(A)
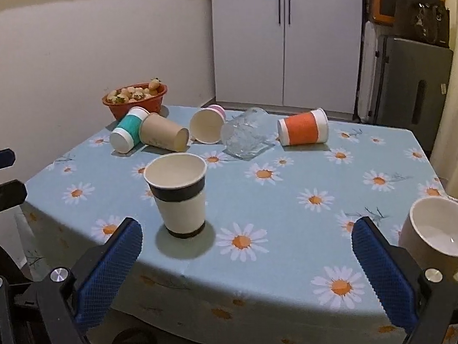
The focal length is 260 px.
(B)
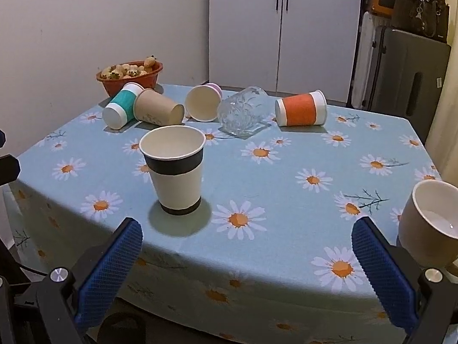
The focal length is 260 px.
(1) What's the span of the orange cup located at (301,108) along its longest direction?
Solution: 10.2 cm.
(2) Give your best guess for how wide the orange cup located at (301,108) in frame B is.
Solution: 6.2 cm.
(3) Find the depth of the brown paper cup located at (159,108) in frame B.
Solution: 47.4 cm.
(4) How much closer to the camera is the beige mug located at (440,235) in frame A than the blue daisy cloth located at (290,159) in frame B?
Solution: 16.3 cm.
